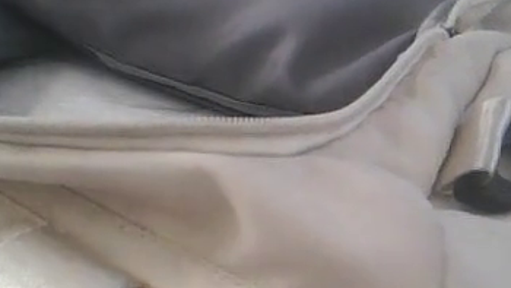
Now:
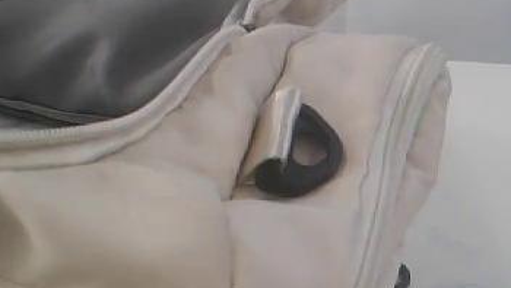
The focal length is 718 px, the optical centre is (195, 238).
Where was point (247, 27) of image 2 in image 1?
[449, 30]
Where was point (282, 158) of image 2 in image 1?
[489, 171]
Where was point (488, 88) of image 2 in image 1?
out of view
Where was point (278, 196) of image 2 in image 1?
[479, 210]
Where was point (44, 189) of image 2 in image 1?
[257, 176]
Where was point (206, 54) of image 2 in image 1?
[411, 56]
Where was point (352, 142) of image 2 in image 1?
out of view
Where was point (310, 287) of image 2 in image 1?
out of view
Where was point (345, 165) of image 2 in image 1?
out of view
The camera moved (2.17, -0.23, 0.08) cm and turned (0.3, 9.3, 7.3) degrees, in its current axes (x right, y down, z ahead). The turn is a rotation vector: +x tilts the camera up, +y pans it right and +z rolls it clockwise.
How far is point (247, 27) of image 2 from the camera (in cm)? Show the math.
Match in image 1: (449, 30)
Lens distortion: small
Corrected for the turn = (449, 30) rotated by (-0.3, -9.3, -7.3) degrees = (297, 20)
Shift in x = 297 - 247 = 50 px
Pixels from centre = 297 - 195 = 102 px
Depth = (focal length × move right - pixels from centre × move ahead) / shift = (718 × 2.17 - 102 × 0.08) / 50 = (1558.06 - 8.16) / 50 = 1549.9 / 50 = 31.0 cm
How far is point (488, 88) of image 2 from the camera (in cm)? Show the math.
Match in image 1: out of view, so can't triangulate
Estimated depth ≈ 62.9 cm
